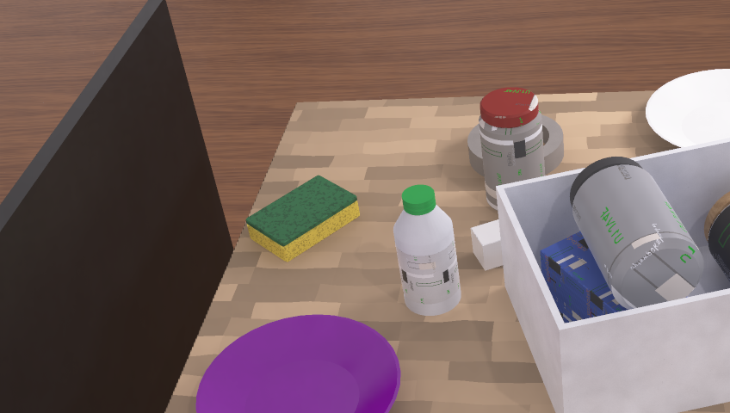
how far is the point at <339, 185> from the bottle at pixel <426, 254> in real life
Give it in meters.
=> about 0.267m
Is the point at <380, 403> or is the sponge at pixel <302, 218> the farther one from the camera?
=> the sponge at pixel <302, 218>
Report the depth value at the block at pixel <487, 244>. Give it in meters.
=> about 1.085m
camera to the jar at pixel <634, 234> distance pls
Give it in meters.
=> about 0.880m
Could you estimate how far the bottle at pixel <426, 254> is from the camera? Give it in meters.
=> about 1.017m
